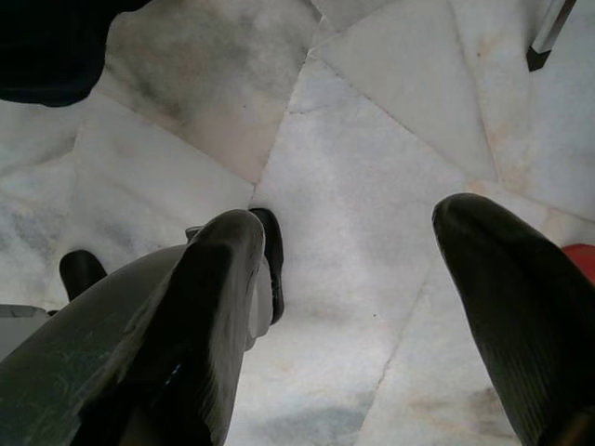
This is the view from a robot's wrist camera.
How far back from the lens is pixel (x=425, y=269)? 60.4 cm
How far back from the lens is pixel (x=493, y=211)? 8.3 cm
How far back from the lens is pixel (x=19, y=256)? 59.6 cm
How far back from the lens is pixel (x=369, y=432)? 62.9 cm
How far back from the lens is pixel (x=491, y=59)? 57.0 cm
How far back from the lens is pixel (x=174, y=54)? 56.7 cm
